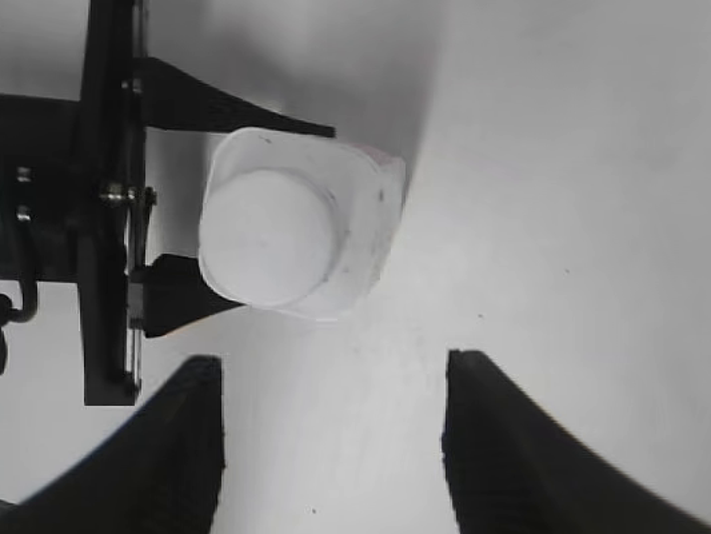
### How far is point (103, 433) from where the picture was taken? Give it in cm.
The camera is separated from point (103, 433) by 34.9 cm.

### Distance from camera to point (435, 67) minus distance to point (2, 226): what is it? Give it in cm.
The range offset of point (435, 67) beyond point (2, 226) is 6.8 cm.

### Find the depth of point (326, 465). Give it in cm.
Point (326, 465) lies at roughly 33.1 cm from the camera.

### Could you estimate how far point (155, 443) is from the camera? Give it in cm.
The range from the camera to point (155, 443) is 8.6 cm.

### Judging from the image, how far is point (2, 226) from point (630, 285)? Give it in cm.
From point (2, 226) to point (630, 285) it is 24.4 cm.

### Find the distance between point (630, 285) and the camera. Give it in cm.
The depth at point (630, 285) is 28.5 cm.

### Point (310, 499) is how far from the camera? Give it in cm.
Looking through the camera, point (310, 499) is about 33.7 cm away.

